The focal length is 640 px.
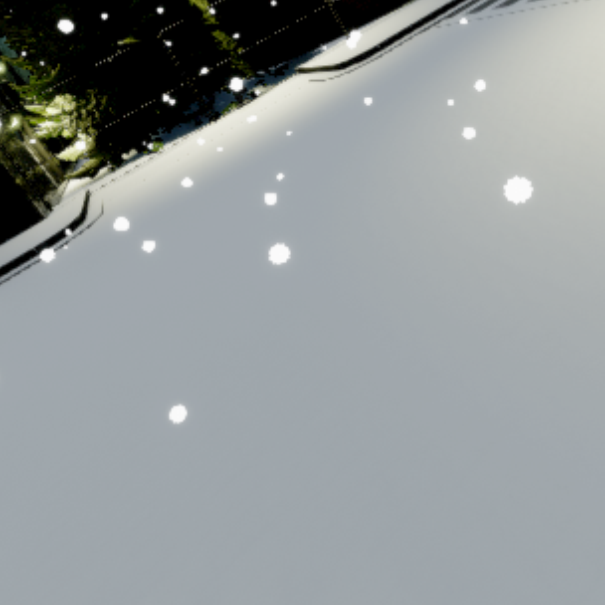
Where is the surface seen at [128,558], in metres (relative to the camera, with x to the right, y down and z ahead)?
(-0.99, 1.49, 4.44)

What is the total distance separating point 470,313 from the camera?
14.3 feet

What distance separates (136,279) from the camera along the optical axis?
975 centimetres

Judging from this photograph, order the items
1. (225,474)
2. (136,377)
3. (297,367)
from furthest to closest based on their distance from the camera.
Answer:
(136,377) > (297,367) > (225,474)

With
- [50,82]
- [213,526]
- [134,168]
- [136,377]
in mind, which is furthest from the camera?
[50,82]

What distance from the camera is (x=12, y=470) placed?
655cm

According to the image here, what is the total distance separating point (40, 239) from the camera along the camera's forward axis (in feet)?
51.7

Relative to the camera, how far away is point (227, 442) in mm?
4831

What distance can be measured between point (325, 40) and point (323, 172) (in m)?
17.0

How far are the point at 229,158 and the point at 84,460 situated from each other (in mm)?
9428

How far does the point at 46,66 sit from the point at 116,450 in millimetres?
19447

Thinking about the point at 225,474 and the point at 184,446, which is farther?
the point at 184,446

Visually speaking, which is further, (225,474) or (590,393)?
(225,474)

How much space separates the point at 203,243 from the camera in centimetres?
949

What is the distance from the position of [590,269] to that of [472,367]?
102 centimetres

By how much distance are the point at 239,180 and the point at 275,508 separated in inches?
338

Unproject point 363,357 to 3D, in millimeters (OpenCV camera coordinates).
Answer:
(459, 371, 4705)

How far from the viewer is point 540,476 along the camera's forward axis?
3009mm

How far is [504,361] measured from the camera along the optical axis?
3.79m

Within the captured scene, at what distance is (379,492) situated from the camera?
141 inches

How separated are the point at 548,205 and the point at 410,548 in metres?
2.98

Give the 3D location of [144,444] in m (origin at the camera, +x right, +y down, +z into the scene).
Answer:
(-1.17, 1.05, 5.54)
